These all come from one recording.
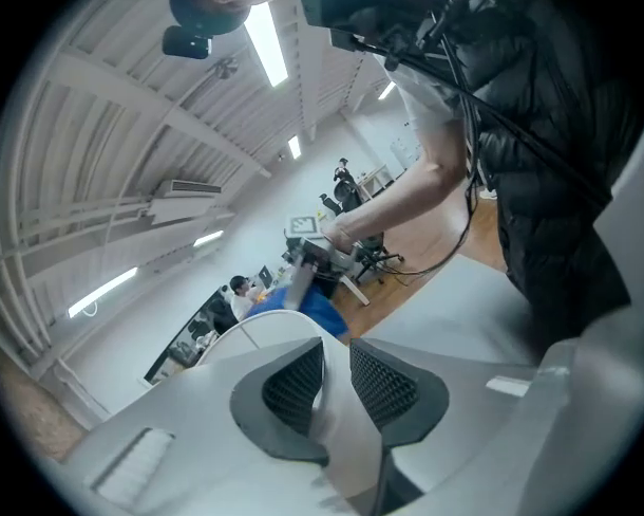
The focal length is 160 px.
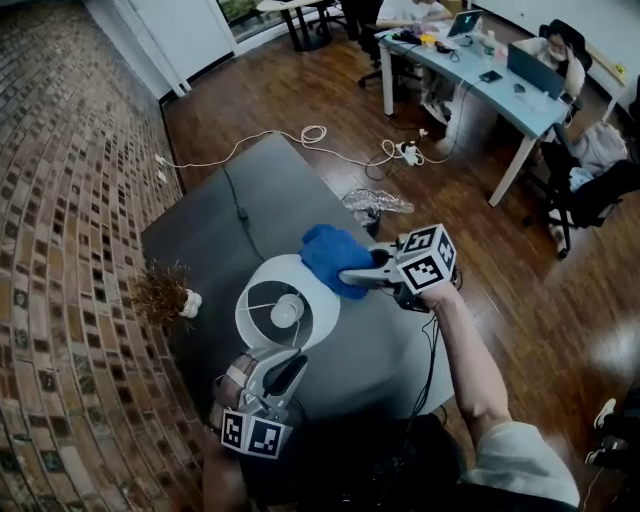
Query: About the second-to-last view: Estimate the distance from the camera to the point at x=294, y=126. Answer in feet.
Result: 10.1 ft
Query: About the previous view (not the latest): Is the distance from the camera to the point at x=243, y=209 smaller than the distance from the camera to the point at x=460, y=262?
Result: no
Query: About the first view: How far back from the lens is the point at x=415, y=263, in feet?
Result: 5.1 ft
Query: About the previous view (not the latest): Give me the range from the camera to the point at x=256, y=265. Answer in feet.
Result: 14.9 ft
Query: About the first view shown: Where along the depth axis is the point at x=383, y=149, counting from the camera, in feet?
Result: 12.7 ft
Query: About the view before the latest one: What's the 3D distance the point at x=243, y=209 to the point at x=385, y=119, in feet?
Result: 16.4 ft
